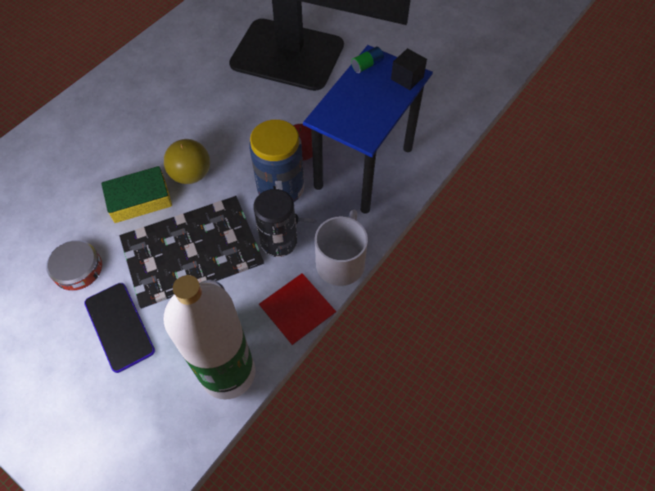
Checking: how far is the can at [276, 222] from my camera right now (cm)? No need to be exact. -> Along the camera's viewing axis, the can at [276, 222] is 93 centimetres out.
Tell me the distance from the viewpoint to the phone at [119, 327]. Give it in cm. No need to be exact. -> The phone at [119, 327] is at a depth of 96 centimetres.
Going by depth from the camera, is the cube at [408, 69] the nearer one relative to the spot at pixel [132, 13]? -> yes
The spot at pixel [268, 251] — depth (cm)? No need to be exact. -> Seen from the camera, the spot at pixel [268, 251] lies at a depth of 102 centimetres.
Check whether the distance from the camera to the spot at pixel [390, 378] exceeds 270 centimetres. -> no
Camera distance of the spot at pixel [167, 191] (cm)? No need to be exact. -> The camera sees the spot at pixel [167, 191] at a depth of 108 centimetres.
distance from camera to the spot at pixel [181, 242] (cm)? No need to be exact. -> The spot at pixel [181, 242] appears at a camera distance of 104 centimetres.
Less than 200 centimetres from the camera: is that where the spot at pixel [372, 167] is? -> yes
